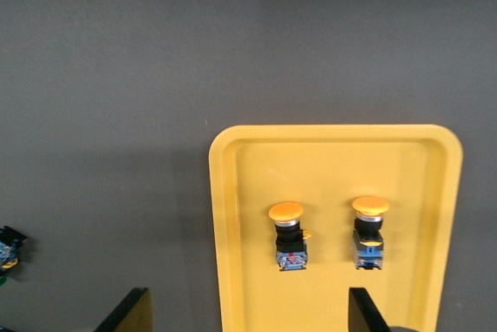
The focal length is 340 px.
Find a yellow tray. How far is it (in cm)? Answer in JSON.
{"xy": [332, 145], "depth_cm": 38.0}
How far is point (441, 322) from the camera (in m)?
0.440
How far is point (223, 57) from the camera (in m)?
0.363
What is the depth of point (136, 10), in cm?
35.6
